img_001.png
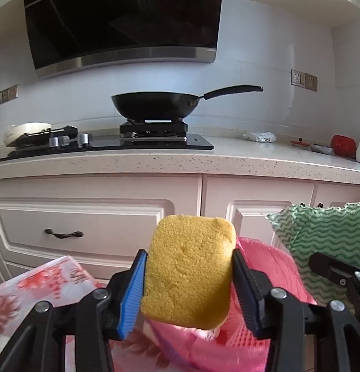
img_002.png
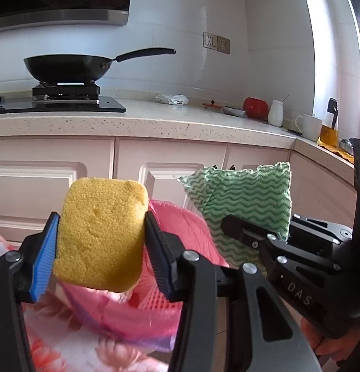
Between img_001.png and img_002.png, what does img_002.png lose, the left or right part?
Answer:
Left
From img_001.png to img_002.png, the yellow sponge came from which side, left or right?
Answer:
Right
